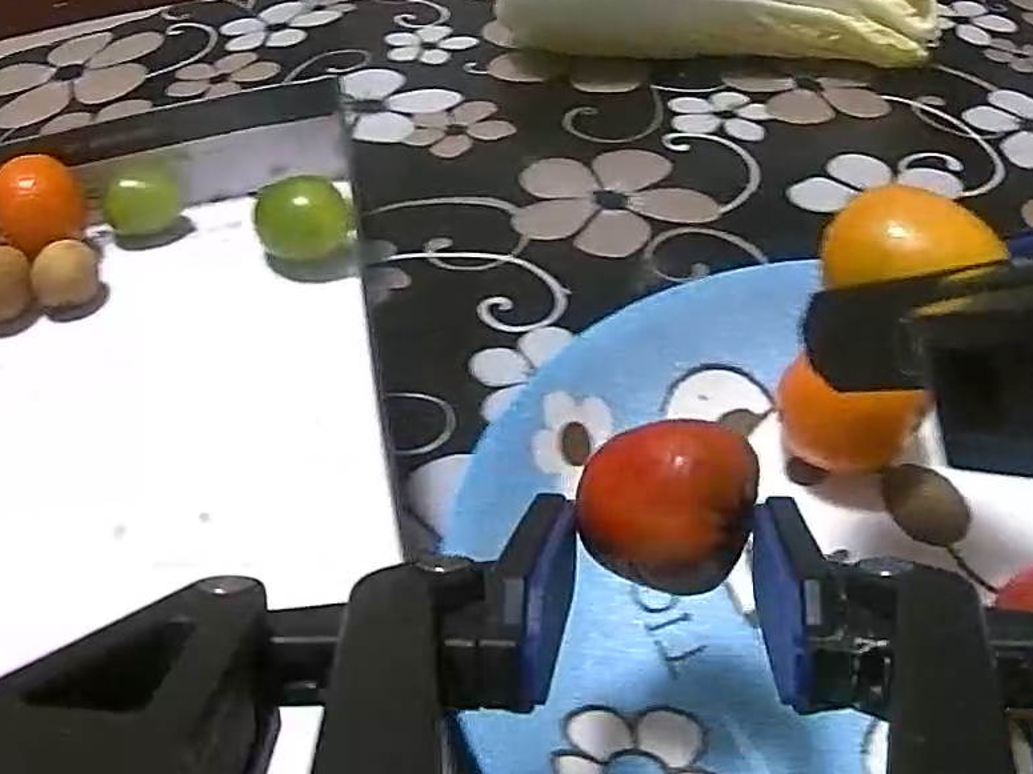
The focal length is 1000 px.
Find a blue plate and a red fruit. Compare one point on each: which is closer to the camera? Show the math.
Blue plate: at (664, 700), depth ~ 20.6 cm
Red fruit: at (671, 489), depth ~ 14.8 cm
Depths: 14.8 < 20.6
Closer: red fruit
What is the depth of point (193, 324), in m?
0.300
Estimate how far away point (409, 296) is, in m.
0.322
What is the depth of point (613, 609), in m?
0.225
